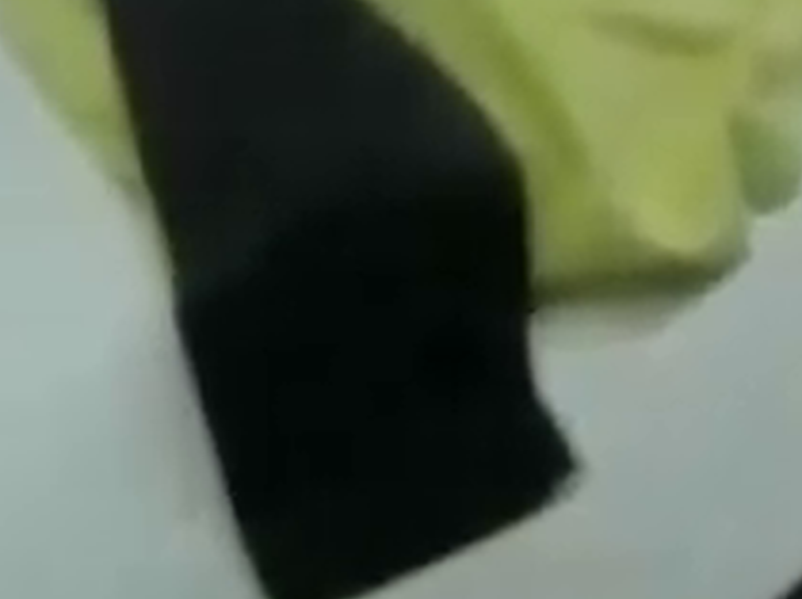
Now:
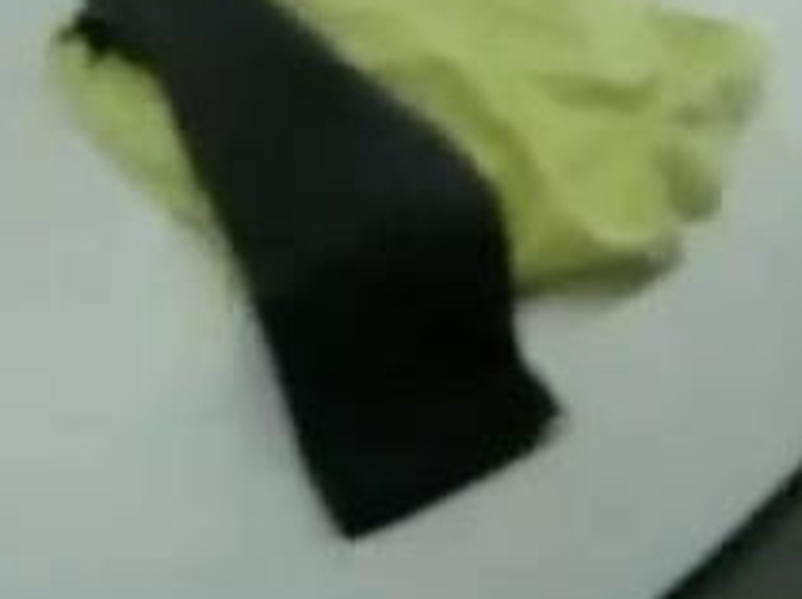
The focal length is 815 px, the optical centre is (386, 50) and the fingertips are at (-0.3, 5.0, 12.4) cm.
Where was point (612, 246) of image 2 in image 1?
[662, 242]
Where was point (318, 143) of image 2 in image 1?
[286, 84]
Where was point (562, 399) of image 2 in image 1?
[580, 449]
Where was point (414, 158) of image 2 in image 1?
[408, 109]
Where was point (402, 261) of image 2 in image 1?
[374, 249]
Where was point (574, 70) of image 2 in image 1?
[627, 4]
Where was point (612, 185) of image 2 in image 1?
[667, 159]
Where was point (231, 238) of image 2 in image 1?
[161, 209]
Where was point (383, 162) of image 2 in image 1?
[366, 113]
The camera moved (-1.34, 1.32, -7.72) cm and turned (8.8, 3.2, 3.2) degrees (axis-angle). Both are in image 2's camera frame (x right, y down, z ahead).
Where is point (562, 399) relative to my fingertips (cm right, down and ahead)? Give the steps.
Match in image 1: (580, 449)
Lens distortion: significant, but it mostly cancels in the depth
With the camera's turn undone = (580, 449) rotated by (-8.8, -3.2, -3.2) degrees = (575, 600)
Shift in y = 600 - 399 = 201 px
Pixels from centre = 600 - 50 = 550 px
Depth = (focal length × move down - pixels from centre × move ahead) / shift = (815 × 1.32 - 550 × (-7.72)) / 201 = (1075.8 - (-4246)) / 201 = 5321.8 / 201 = 26.5 cm
Right of the camera ≈ 6.3 cm
Down from the camera ≈ 12.4 cm
From the fingertips = (right, down, depth) - fingertips = (6.3, 12.4, 26.5) - (-0.3, 5.0, 12.4) = (6.6, 7.4, 14.1) cm
Would the fingertips close on that exact spot? no
